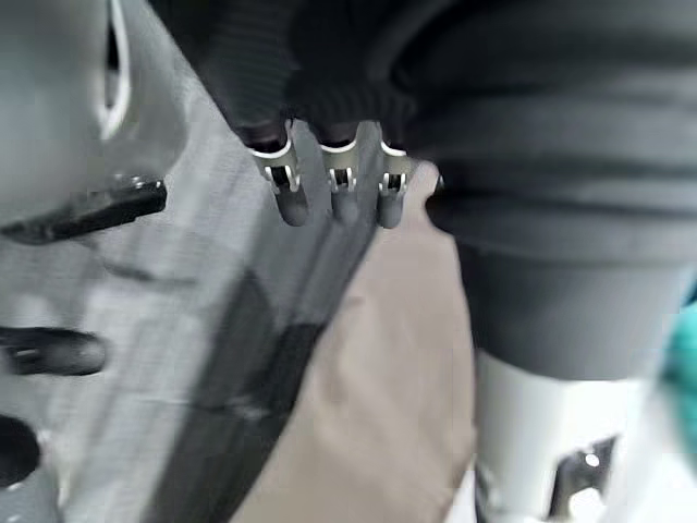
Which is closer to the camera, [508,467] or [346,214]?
[508,467]

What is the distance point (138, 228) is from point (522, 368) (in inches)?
23.72

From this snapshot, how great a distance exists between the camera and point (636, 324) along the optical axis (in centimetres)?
5.3

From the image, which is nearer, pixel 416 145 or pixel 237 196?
pixel 416 145

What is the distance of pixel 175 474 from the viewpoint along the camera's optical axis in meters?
0.613

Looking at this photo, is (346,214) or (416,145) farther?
(346,214)

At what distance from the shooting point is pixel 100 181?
209mm

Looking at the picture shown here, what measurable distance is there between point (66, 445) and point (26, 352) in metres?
0.224

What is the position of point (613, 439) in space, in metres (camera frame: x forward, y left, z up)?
(0.061, -0.047, -0.031)

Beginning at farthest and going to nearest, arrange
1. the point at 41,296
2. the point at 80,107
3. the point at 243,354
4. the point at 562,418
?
the point at 243,354
the point at 41,296
the point at 80,107
the point at 562,418

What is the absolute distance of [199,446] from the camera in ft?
2.047

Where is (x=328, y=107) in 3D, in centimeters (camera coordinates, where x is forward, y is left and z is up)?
(7.4, 0.7, 3.7)

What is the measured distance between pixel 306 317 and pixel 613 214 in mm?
655

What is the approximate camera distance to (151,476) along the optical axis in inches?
23.38

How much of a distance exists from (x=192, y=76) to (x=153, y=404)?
549 mm

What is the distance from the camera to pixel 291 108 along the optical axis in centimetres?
7.7

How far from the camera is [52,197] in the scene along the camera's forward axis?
181mm

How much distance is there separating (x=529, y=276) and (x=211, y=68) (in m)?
0.075

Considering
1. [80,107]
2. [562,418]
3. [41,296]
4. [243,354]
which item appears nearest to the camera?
[562,418]

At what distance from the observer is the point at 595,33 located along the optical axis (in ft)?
0.127

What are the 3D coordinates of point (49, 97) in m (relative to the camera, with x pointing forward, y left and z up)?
(0.145, 0.137, 0.077)

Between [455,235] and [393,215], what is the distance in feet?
0.392

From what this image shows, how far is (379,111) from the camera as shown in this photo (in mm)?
71
